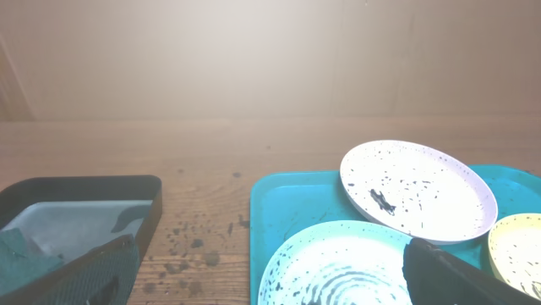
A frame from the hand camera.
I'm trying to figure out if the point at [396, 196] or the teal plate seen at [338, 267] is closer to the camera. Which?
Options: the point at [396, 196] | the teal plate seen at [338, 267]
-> the teal plate seen at [338, 267]
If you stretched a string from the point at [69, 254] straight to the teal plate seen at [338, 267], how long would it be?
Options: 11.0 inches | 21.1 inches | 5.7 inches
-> 11.0 inches
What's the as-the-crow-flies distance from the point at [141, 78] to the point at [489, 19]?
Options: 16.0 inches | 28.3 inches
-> 28.3 inches
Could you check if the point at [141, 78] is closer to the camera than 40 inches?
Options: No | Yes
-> Yes
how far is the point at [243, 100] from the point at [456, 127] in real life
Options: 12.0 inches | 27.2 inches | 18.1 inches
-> 18.1 inches
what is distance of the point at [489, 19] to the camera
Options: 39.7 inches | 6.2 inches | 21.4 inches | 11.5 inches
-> 21.4 inches
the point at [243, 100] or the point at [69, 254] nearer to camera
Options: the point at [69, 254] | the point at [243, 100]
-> the point at [69, 254]
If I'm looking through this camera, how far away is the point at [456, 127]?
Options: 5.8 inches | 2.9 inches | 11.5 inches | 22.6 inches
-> 22.6 inches
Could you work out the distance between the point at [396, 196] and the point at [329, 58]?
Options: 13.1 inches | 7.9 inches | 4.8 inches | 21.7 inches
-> 13.1 inches
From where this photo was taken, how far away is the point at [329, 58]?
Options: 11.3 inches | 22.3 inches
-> 22.3 inches
